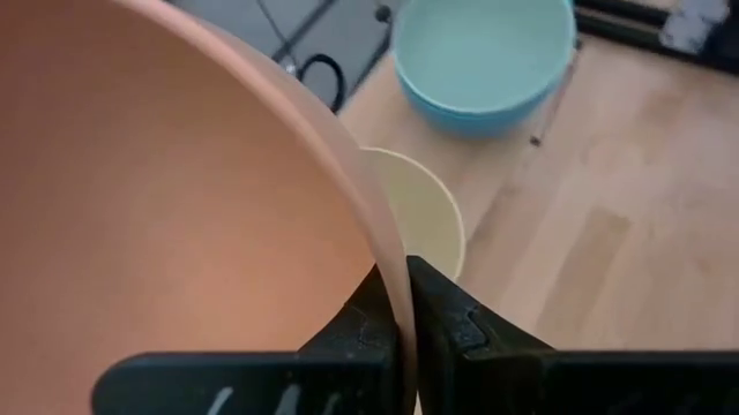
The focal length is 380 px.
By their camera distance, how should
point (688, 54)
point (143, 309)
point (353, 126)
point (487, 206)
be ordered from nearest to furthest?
point (143, 309) → point (487, 206) → point (353, 126) → point (688, 54)

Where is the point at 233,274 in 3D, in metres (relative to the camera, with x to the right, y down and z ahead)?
(-0.051, 0.023, 0.137)

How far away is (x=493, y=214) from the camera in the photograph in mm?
506

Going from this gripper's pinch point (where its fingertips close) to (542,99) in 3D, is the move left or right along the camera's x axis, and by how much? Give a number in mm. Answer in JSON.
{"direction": "right", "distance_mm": 133}

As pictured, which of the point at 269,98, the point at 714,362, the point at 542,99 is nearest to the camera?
the point at 714,362

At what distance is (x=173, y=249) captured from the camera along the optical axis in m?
0.14

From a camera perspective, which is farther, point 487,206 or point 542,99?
point 487,206

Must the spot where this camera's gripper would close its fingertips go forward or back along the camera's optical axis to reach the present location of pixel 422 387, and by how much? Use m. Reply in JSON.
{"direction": "back", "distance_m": 0.025}

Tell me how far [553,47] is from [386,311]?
323 mm

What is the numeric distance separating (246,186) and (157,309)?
66mm

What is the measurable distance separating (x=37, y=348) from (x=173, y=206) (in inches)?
3.00

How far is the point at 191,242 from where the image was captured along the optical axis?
13.6 cm

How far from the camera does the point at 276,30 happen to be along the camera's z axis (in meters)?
1.98

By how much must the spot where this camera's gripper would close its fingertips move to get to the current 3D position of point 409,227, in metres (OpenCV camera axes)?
(0.019, -0.006, 0.190)

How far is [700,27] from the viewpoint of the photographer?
549 mm

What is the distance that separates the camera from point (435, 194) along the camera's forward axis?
28.2 centimetres

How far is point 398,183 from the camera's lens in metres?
0.30

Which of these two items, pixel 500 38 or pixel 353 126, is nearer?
pixel 500 38

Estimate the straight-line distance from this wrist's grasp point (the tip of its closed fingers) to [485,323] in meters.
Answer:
0.04

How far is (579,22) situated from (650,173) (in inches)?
11.15

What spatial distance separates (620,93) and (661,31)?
0.12 meters

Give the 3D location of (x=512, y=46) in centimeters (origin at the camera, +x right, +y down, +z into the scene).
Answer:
(12.7, -15.0, 33.7)

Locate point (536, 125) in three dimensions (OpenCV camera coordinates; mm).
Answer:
(169, -89, 384)

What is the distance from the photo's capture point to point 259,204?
0.12 metres

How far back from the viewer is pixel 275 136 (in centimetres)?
10.8

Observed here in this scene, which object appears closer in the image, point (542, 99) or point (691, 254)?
point (542, 99)

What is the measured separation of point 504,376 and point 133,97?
0.402ft
